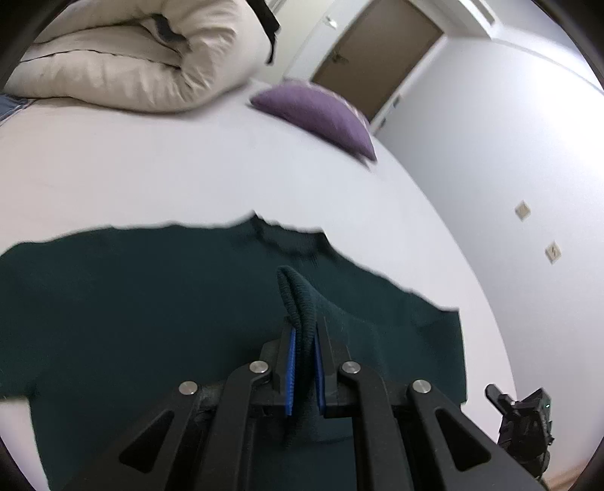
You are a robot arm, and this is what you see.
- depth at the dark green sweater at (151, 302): 6.2 inches
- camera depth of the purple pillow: 22.6 inches
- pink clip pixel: not in the image
